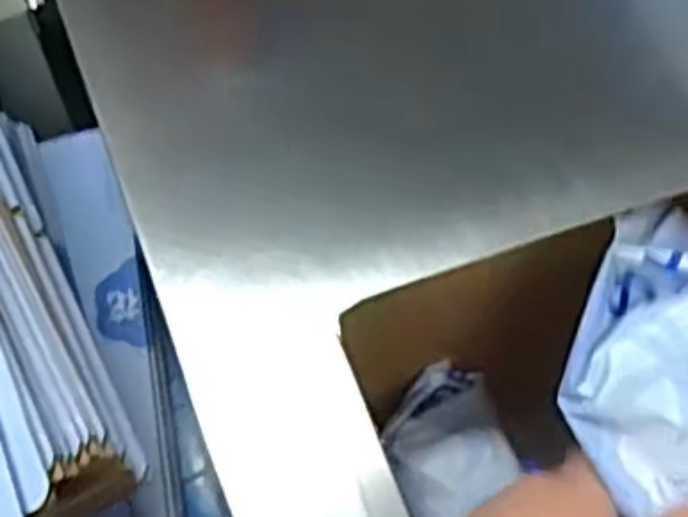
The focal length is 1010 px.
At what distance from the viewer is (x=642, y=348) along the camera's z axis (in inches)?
14.95

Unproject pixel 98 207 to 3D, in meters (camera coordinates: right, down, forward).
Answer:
(-0.258, -0.053, 1.045)

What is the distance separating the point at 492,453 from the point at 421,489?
4.2cm

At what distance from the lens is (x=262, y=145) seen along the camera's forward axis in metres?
0.870

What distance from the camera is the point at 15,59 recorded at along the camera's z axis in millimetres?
998

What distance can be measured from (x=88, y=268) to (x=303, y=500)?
434mm

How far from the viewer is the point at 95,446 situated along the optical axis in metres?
0.497

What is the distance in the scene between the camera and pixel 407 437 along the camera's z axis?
544 mm

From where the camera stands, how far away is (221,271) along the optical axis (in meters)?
0.752

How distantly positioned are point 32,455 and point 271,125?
494mm

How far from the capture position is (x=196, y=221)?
0.777 m

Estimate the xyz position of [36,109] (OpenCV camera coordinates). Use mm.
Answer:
(-332, -159, 1053)

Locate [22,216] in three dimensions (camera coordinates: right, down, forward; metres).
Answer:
(-0.207, -0.026, 0.636)

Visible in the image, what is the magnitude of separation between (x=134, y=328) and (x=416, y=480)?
1.501 feet

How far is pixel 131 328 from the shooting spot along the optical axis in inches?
36.41

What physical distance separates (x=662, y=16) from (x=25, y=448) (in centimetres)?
87.1

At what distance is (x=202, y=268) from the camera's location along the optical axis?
74.6cm

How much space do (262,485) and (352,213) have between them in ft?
0.836
